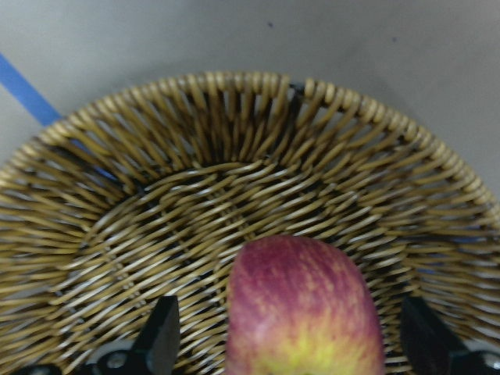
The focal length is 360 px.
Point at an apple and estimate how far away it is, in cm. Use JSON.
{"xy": [305, 319], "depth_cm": 11.0}
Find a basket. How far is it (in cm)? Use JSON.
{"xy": [133, 202], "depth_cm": 15.7}
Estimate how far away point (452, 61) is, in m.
0.156
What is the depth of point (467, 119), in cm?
16.2
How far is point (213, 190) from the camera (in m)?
0.157
